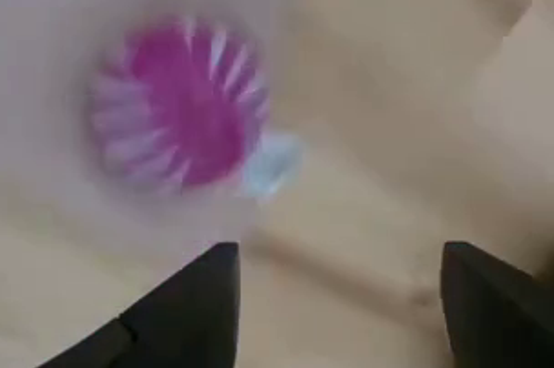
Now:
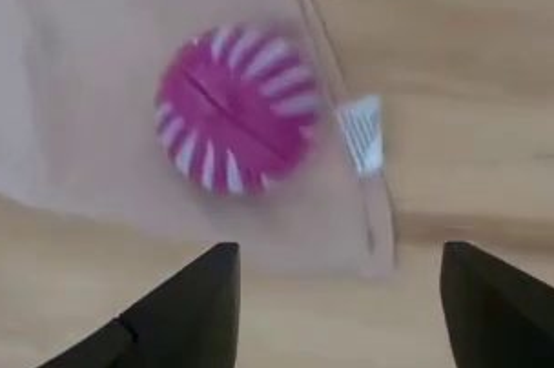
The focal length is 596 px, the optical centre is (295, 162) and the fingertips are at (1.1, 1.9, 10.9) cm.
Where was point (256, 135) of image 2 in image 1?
[205, 146]
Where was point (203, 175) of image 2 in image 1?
[141, 167]
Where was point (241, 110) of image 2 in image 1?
[213, 121]
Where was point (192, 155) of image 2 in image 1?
[147, 148]
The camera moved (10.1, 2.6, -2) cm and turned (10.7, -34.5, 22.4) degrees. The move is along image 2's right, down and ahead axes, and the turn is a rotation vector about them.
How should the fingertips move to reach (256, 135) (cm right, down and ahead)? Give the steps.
In image 1: (205, 146)
Lens distortion: small
Corrected for the turn = (205, 146) rotated by (-10.7, 34.5, -22.4) degrees = (602, 225)
Disparity in x = 602 − 256 = 346 px
Pixels from centre = 602 − 295 = 307 px
Depth = (focal length × move right − pixels from centre × move ahead) / disparity = (596 × 10.1 − 307 × (-2)) / 346 = (6019.6 − (-614)) / 346 = 6633.6 / 346 = 19.2 cm
Right of the camera = (x − centre x) × depth / focal length = (256 − 295) × 19.2 / 596 = -1.3 cm
Down from the camera = (y − centre y) × depth / focal length = (135 − 162) × 19.2 / 596 = -0.9 cm
From the fingertips = (right, down, depth) − fingertips = (-1.3, -0.9, 19.2) − (1.1, 1.9, 10.9) = (-2.4, -2.8, 8.3) cm
Between the fingers? no
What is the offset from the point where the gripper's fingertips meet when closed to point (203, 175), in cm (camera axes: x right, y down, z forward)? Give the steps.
In image 1: (141, 167)
Lens distortion: small
Corrected for the turn = (141, 167) rotated by (-10.7, 34.5, -22.4) degrees = (543, 270)
Disparity in x = 543 − 203 = 340 px
Pixels from centre = 543 − 295 = 248 px
Depth = (focal length × move right − pixels from centre × move ahead) / disparity = (596 × 10.1 − 248 × (-2)) / 340 = (6019.6 − (-496)) / 340 = 6515.6 / 340 = 19.2 cm
Right of the camera = (x − centre x) × depth / focal length = (203 − 295) × 19.2 / 596 = -3.0 cm
Down from the camera = (y − centre y) × depth / focal length = (175 − 162) × 19.2 / 596 = 0.4 cm
From the fingertips = (right, down, depth) − fingertips = (-3.0, 0.4, 19.2) − (1.1, 1.9, 10.9) = (-4.1, -1.5, 8.3) cm
Between the fingers? no
